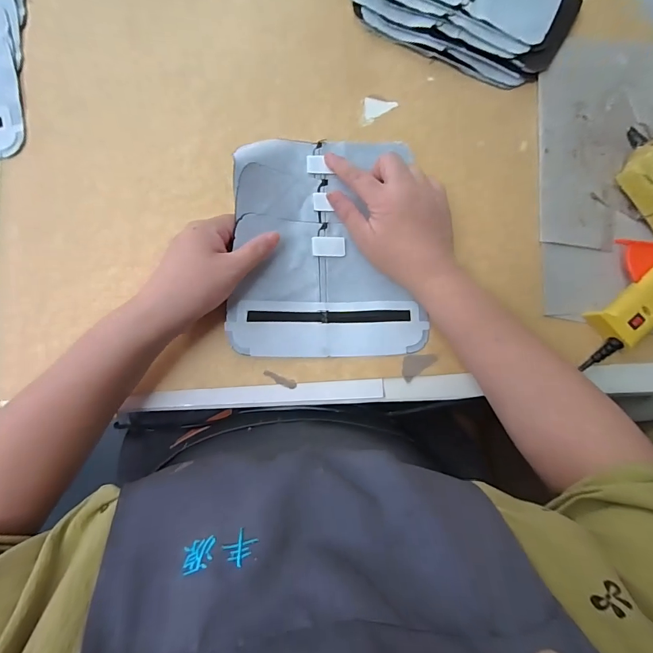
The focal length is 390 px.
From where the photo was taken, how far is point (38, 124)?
358mm

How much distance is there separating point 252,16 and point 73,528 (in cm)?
48.7

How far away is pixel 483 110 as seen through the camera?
416 mm

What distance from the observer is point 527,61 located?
1.344ft

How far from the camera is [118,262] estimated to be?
0.356 metres

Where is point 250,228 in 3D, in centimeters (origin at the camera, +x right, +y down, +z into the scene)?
(-6.9, -8.9, 34.2)

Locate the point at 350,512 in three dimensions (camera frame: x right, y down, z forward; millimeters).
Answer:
(13, 107, 232)

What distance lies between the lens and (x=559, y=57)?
1.375 feet

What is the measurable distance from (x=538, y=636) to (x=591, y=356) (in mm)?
285

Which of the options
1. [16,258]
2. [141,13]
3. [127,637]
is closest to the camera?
[127,637]

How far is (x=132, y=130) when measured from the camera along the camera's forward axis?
370 millimetres

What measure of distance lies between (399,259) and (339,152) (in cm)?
13.4

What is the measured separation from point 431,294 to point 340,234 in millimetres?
105

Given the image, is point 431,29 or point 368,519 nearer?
point 368,519

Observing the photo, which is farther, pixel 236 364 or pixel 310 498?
pixel 236 364

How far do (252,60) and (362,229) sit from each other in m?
0.220

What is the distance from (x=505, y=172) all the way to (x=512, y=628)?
38.5cm

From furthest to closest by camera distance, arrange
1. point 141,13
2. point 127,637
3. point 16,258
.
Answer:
1. point 141,13
2. point 16,258
3. point 127,637

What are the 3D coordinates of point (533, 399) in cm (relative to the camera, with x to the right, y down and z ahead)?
(16.4, 5.7, 32.4)

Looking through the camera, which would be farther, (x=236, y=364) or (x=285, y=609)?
(x=236, y=364)

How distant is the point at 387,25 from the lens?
1.318 feet

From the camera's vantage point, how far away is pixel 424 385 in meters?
0.383

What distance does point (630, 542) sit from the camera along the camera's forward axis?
0.813ft
